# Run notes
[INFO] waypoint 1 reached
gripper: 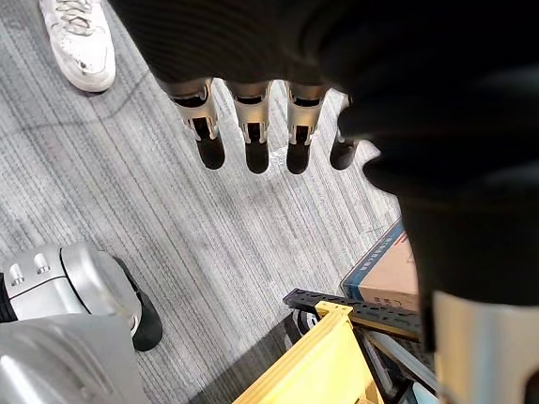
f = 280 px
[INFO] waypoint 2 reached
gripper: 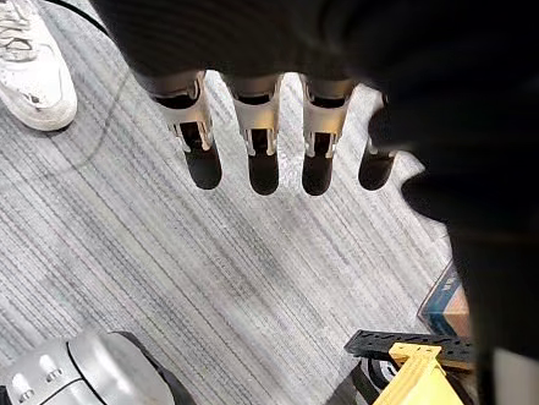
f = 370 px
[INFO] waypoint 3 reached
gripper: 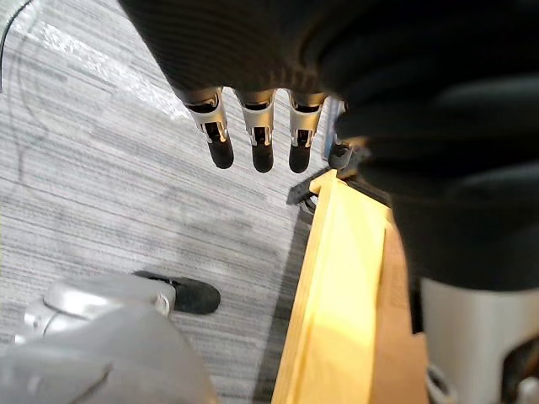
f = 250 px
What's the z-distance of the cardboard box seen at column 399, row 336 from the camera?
41.6 cm or so.
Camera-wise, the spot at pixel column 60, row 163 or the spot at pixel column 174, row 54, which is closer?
The spot at pixel column 174, row 54 is nearer.
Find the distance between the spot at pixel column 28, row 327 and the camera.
20.9 cm from the camera.
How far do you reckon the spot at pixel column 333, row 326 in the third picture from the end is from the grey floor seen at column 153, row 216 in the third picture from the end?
Looks like 39.3 cm.
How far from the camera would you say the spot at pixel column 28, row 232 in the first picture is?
Depth: 44.7 cm.
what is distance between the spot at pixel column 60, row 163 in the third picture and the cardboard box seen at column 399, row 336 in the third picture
67.2 cm
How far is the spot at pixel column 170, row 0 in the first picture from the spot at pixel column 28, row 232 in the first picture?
About 53.2 cm.
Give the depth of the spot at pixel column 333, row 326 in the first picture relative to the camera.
Close to 50.5 cm.
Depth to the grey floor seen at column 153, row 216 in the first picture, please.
Estimated at 54.3 cm.
